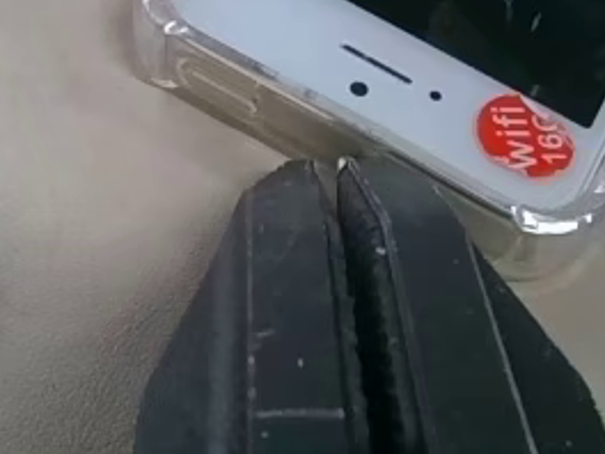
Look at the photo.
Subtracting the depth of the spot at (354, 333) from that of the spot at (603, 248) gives 4.0 centimetres.
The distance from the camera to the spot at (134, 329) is 9.3 centimetres.
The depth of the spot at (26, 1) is 11.1 centimetres.
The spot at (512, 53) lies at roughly 11.2 centimetres from the camera.
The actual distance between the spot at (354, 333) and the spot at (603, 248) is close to 5.2 centimetres.
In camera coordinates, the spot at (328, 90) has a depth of 10.4 centimetres.
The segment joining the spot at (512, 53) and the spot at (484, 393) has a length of 6.0 centimetres.
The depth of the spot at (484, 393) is 6.4 centimetres.
